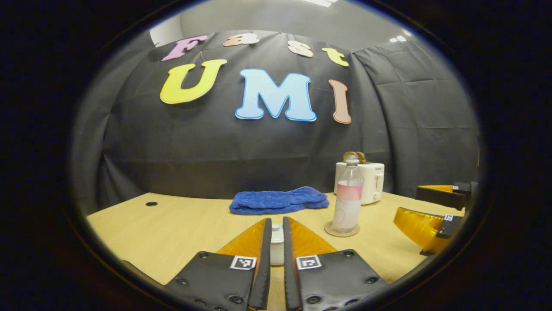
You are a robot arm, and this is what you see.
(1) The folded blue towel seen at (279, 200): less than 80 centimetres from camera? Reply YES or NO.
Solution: YES.
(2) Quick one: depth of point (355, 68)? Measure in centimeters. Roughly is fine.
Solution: Estimated at 71 centimetres.
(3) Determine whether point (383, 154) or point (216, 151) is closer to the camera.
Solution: The nearer one is point (216, 151).
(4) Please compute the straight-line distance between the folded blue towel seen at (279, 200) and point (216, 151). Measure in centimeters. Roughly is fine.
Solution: Estimated: 34 centimetres.
